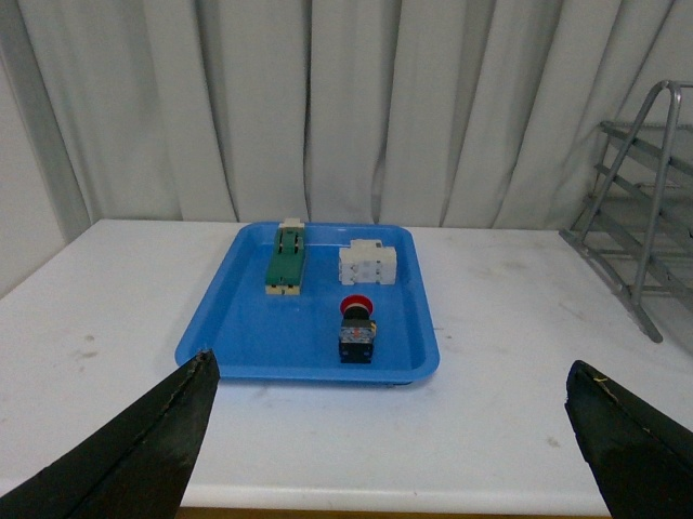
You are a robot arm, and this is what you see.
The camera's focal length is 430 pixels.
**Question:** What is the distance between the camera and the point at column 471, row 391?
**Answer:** The point at column 471, row 391 appears at a camera distance of 0.428 metres.

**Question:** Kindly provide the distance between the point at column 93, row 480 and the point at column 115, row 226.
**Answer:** The point at column 93, row 480 and the point at column 115, row 226 sit about 0.748 metres from each other.

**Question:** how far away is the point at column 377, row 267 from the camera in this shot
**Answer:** Measured from the camera, the point at column 377, row 267 is 0.568 metres away.

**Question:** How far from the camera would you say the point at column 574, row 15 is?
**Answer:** The depth of the point at column 574, row 15 is 0.535 metres.

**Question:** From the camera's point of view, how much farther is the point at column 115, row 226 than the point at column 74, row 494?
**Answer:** The additional distance from the camera to the point at column 115, row 226, beyond the point at column 74, row 494, is 0.657 metres.

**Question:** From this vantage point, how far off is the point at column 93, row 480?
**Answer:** The distance between the camera and the point at column 93, row 480 comes out to 0.062 metres.

